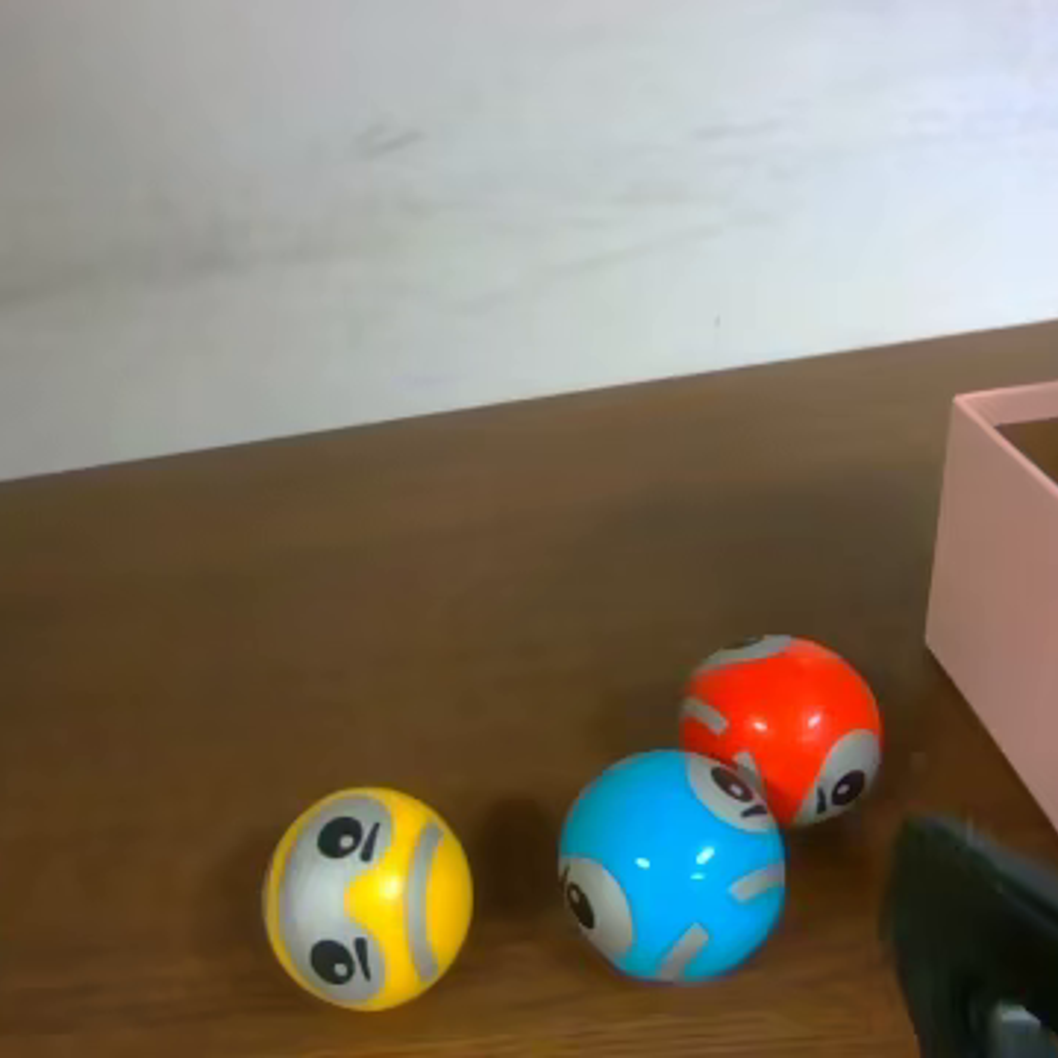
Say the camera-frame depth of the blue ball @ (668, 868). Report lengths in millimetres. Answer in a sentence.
The blue ball @ (668, 868) has a depth from the camera of 233 millimetres.
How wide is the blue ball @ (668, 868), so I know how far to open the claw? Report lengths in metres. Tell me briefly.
Width-wise, the blue ball @ (668, 868) comes in at 0.056 metres.
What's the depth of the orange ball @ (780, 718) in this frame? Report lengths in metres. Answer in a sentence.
The orange ball @ (780, 718) appears at a camera distance of 0.272 metres.
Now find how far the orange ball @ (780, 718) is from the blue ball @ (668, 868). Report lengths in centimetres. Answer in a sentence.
Going straight from the blue ball @ (668, 868) to the orange ball @ (780, 718) covers 6.4 centimetres.
